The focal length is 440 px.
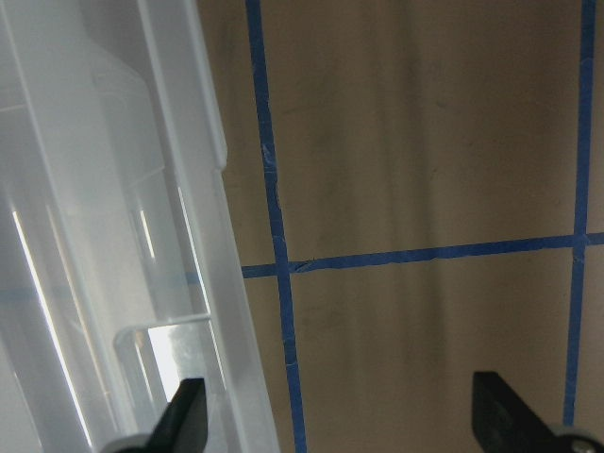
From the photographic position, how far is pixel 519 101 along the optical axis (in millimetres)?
322

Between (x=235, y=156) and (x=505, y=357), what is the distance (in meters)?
0.279

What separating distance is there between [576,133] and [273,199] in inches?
9.24

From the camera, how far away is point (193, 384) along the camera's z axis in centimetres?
13.9

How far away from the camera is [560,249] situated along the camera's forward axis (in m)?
0.348

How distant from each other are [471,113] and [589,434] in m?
0.307

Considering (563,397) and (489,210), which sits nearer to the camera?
(489,210)

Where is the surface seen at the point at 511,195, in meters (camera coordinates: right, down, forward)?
(0.158, -0.022, 0.338)

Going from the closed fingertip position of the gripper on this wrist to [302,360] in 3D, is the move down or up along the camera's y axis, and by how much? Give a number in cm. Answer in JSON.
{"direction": "down", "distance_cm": 5.4}

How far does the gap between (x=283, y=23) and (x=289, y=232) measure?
152mm

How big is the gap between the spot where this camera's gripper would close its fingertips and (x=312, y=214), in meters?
0.191

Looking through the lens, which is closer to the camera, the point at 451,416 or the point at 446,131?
the point at 446,131

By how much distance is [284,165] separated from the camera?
0.329 metres

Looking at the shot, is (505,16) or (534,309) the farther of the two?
(534,309)

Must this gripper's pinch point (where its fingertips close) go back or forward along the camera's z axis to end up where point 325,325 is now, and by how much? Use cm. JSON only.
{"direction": "forward", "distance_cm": 20.0}

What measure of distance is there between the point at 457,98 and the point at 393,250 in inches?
4.87

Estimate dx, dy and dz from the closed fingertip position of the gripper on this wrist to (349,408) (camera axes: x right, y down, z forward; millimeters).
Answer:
(25, 100, 217)

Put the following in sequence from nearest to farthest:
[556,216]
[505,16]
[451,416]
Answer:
[505,16]
[556,216]
[451,416]

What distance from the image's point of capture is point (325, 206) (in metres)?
0.337

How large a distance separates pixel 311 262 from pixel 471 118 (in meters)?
0.163

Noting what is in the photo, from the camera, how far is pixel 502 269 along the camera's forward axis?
351 millimetres

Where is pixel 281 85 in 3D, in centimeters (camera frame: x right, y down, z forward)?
(-1.9, -10.0, 31.6)

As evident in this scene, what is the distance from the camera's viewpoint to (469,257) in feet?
1.144

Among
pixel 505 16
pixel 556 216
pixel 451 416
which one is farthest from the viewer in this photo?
pixel 451 416

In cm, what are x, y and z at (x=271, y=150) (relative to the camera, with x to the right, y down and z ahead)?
(-2.7, -5.5, 32.6)

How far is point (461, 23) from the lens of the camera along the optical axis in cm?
30.9

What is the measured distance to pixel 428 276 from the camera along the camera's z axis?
0.351 meters
